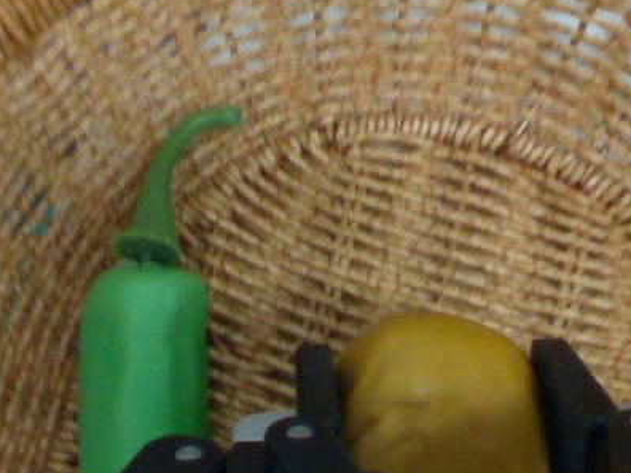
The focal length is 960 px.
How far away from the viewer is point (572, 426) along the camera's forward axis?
0.165 meters

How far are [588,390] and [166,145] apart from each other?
114 millimetres

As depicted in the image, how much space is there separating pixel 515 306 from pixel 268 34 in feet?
0.294

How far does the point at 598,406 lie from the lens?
166 millimetres

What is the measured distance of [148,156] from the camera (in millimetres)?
235

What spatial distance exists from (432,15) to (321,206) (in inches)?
2.08

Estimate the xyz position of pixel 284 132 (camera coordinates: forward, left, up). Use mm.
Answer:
(242, 8, 26)

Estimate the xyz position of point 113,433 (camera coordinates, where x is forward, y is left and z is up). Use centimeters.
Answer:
(20.5, 4.3, -4.3)

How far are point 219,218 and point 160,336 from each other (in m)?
0.045

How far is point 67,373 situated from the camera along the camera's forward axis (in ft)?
0.771

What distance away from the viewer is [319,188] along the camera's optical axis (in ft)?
0.798

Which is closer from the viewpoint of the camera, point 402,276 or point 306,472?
point 306,472

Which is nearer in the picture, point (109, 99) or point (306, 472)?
point (306, 472)

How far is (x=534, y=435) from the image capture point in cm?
17.7

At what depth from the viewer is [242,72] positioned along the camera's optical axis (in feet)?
0.768

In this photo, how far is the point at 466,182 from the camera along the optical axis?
9.55 inches

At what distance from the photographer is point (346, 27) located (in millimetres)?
234

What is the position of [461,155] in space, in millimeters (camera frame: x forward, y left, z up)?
(243, -36, 20)

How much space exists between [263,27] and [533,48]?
0.064 m

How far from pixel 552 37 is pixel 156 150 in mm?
98

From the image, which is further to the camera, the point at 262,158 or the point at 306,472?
the point at 262,158
